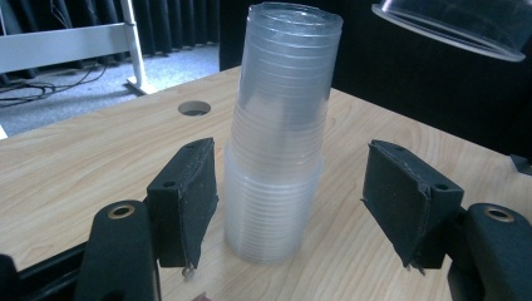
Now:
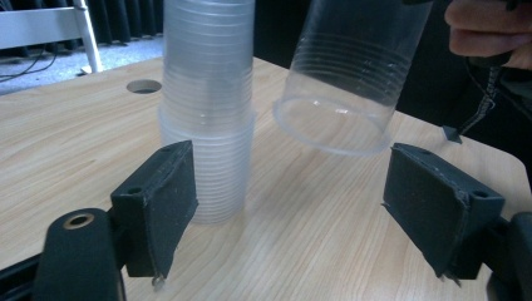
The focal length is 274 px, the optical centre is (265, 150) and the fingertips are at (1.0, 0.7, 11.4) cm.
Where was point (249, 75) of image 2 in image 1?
[323, 112]
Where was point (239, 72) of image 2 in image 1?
[314, 109]
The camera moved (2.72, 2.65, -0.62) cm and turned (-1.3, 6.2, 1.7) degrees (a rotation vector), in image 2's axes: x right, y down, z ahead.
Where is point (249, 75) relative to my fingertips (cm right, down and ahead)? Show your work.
Match in image 1: (323, 112)
Lens distortion: small
With the camera's turn undone = (323, 112) rotated by (1.3, -6.2, -1.7) degrees = (292, 105)
Disparity in x = 292 - 249 = 43 px
Pixels from centre = 292 - 265 = 27 px
Depth = (focal length * move right - pixels from centre * move ahead) / disparity = (274 * 2.72 - 27 * (-0.62)) / 43 = (745.28 - (-16.74)) / 43 = 762.02 / 43 = 17.7 cm
Right of the camera = (x - centre x) * depth / focal length = (249 - 265) * 17.7 / 274 = -1.0 cm
Down from the camera = (y - centre y) * depth / focal length = (75 - 150) * 17.7 / 274 = -4.8 cm
Offset = (right, down, depth) - fingertips = (-1.0, -4.8, 17.7) - (1.0, 0.7, 11.4) = (-2.0, -5.5, 6.3) cm
Is that point where the fingertips would close? no
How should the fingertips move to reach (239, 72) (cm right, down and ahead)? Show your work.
Match in image 1: (314, 109)
Lens distortion: small
With the camera's turn undone = (314, 109) rotated by (1.3, -6.2, -1.7) degrees = (283, 102)
Disparity in x = 283 - 239 = 44 px
Pixels from centre = 283 - 265 = 18 px
Depth = (focal length * move right - pixels from centre * move ahead) / disparity = (274 * 2.72 - 18 * (-0.62)) / 44 = (745.28 - (-11.16)) / 44 = 756.44 / 44 = 17.2 cm
Right of the camera = (x - centre x) * depth / focal length = (239 - 265) * 17.2 / 274 = -1.6 cm
Down from the camera = (y - centre y) * depth / focal length = (72 - 150) * 17.2 / 274 = -4.9 cm
Offset = (right, down, depth) - fingertips = (-1.6, -4.9, 17.2) - (1.0, 0.7, 11.4) = (-2.6, -5.6, 5.8) cm
Is that point where the fingertips would close? no
